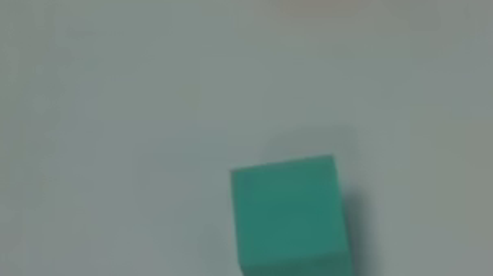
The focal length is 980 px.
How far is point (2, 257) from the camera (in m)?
0.402
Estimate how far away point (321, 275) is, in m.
0.352
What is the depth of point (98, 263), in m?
0.392
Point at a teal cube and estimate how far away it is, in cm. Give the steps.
Position in the image: (290, 219)
Edges: (238, 240), (346, 223)
Size in pixels = √((346 - 238)² + (240 - 223)²) = 109 px
Real size ≈ 3.9 cm
Distance from the camera = focal length · real size / size in pixels = 980 · 3.9 / 109 = 35.1 cm
